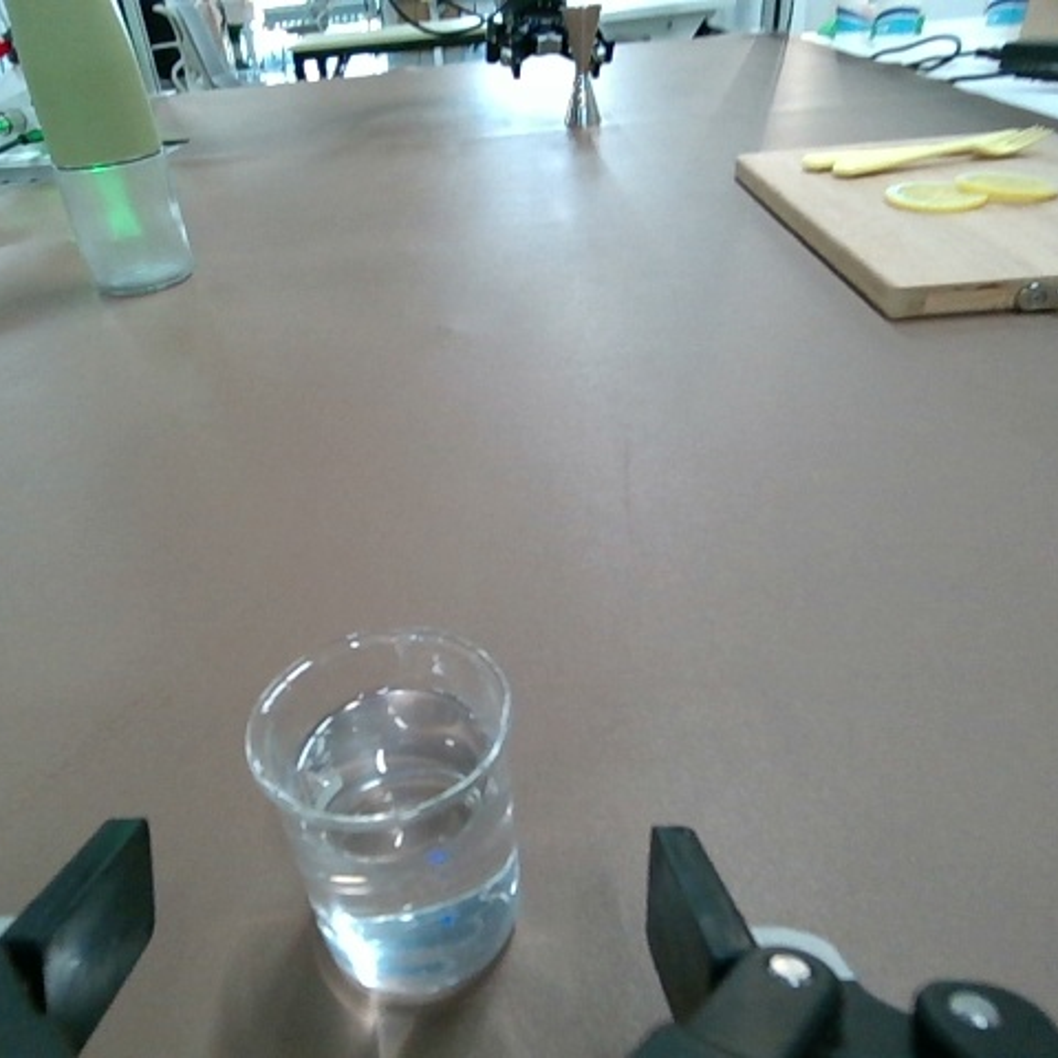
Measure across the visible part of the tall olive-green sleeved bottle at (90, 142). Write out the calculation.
True span ~ 6.6 cm
Edge pixels: (51, 155), (152, 123)
Span in pixels = sqrt((152 - 51)**2 + (155 - 123)**2) = 106 px
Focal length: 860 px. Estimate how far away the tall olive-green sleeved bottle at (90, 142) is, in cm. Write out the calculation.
Depth = focal length * true span / span in pixels = 860 * 6.6 / 106 = 53.5 cm
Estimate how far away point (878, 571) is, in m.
0.269
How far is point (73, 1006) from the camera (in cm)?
11.9
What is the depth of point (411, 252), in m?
0.602
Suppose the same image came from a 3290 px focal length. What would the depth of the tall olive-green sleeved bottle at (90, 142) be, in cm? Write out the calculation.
Depth = focal length * true span / span in pixels = 3290 * 6.6 / 106 = 204.8 cm
